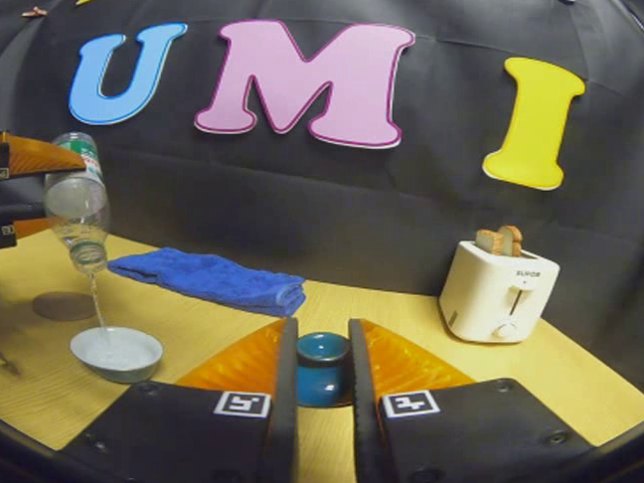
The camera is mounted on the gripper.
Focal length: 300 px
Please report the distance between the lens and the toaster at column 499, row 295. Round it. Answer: The depth is 35 cm.
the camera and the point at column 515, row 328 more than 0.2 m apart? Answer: yep
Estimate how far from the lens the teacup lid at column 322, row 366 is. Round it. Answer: Maybe 12 cm.
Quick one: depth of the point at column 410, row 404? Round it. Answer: 7 cm or so.
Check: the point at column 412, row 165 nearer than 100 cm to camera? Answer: yep
